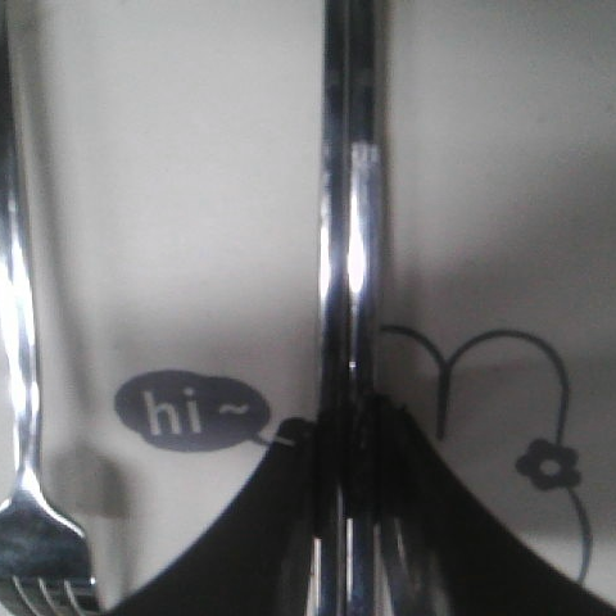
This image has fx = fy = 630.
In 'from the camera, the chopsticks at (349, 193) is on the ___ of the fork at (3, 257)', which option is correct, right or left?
right
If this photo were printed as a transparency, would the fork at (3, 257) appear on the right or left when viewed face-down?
right
